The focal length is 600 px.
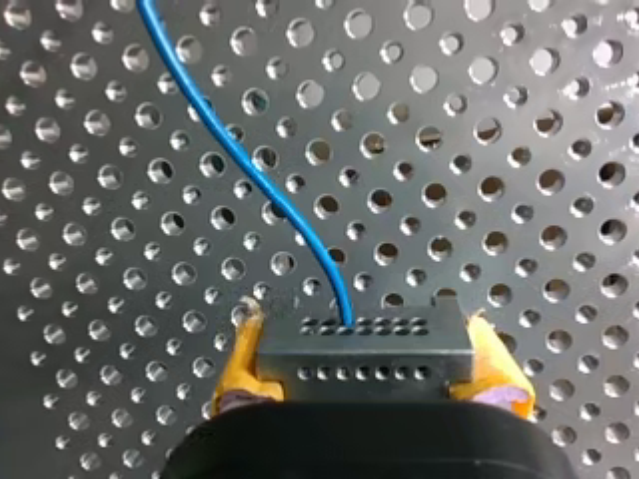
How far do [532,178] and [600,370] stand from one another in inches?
3.10

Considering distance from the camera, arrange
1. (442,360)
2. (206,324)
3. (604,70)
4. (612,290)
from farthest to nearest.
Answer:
1. (206,324)
2. (612,290)
3. (604,70)
4. (442,360)

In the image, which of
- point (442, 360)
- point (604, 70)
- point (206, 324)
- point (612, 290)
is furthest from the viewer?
point (206, 324)

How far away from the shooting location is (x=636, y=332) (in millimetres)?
216

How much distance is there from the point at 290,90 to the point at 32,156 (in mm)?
104

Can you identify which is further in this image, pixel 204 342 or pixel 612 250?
pixel 204 342

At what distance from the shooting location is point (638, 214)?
206mm

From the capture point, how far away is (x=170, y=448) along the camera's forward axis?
0.260m

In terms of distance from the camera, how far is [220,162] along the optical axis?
0.229 metres

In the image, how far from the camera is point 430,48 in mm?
204

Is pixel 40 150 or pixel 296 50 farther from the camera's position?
pixel 40 150

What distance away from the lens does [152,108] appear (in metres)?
0.226

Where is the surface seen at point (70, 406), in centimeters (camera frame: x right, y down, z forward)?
(-10.6, 7.1, 26.2)

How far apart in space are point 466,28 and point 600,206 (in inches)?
3.04

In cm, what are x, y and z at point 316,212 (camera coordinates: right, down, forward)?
(-0.1, -1.0, 22.4)

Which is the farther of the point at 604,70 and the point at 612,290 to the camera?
the point at 612,290

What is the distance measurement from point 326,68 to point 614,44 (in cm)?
9.6

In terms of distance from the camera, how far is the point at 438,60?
0.204 m

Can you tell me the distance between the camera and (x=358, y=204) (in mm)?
221

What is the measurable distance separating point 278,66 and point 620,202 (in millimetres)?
129

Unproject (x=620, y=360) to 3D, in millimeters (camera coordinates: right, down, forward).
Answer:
(113, 45, 220)

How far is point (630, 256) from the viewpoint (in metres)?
0.210

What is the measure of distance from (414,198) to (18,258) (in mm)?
159
